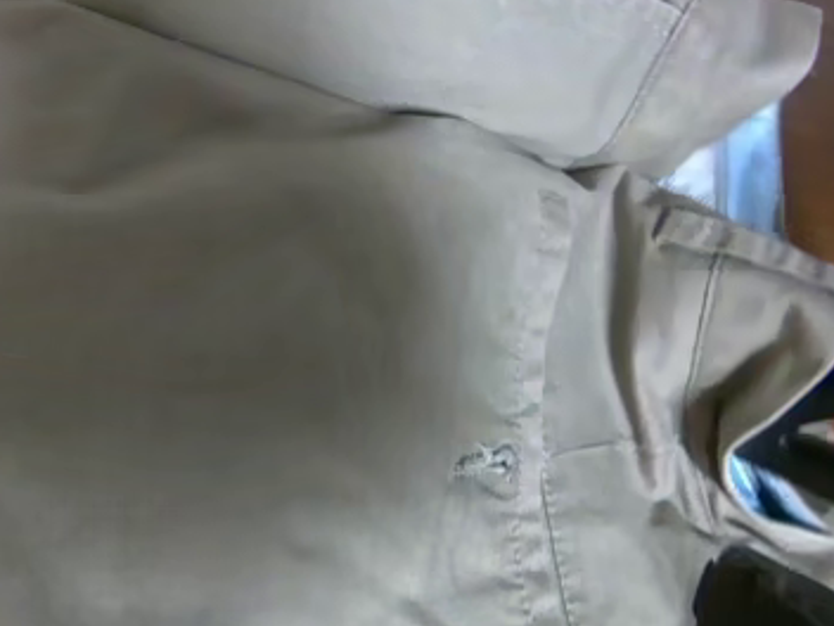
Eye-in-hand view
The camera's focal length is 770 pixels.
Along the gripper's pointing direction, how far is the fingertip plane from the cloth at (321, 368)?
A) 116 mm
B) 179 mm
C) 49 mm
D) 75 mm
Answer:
A
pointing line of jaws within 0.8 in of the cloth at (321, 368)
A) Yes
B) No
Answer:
B
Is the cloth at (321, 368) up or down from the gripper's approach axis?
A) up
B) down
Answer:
B
